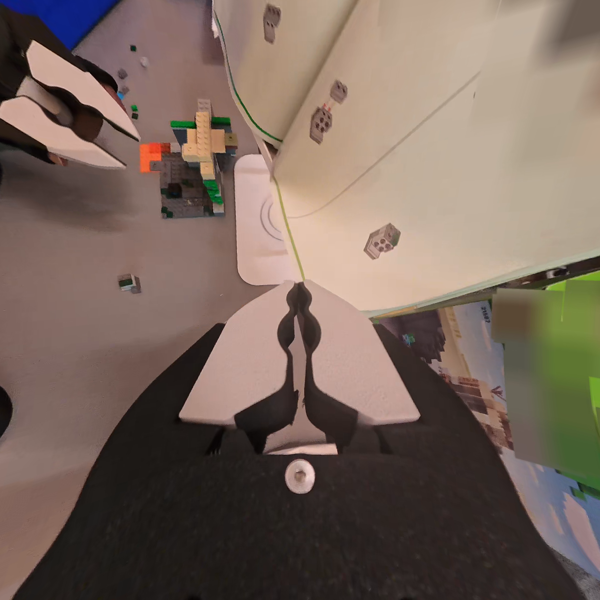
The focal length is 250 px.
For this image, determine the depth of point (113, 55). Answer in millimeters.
433
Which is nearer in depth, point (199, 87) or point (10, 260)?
point (10, 260)
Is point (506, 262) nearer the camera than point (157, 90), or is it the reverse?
point (506, 262)
